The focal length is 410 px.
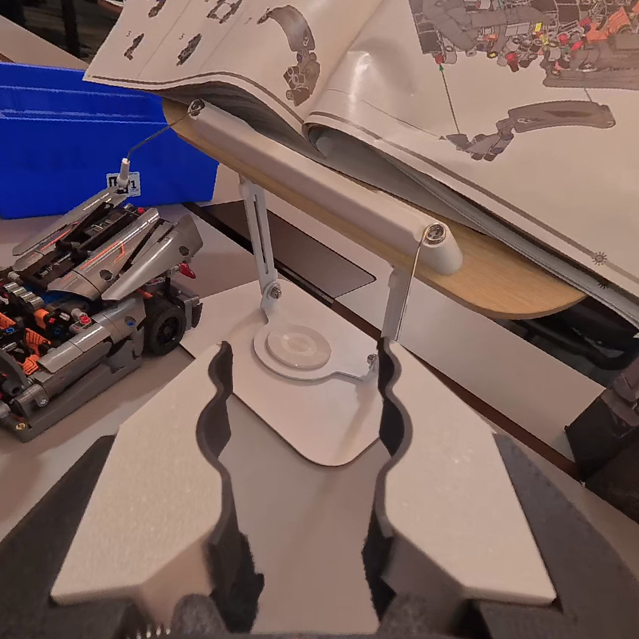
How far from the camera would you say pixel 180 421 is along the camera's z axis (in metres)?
0.090

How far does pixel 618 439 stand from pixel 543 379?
14.0 cm

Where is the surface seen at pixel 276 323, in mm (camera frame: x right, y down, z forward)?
(-44, 9, 420)

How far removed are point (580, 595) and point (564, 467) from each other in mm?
361

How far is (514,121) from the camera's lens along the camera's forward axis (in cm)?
22.7

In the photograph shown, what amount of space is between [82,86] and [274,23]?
48.8 cm

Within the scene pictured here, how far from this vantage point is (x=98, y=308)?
31.4 cm

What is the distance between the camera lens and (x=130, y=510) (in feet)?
0.221

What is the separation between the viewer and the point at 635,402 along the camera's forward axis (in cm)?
32.5

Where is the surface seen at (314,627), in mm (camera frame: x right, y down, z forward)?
(-3, 173, 205)

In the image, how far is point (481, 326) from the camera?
525 millimetres

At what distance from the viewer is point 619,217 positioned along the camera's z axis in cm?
20.7

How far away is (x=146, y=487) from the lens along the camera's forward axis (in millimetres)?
72

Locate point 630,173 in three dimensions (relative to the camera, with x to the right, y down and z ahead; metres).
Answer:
(0.144, -0.064, 0.211)

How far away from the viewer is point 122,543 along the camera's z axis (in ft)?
0.201
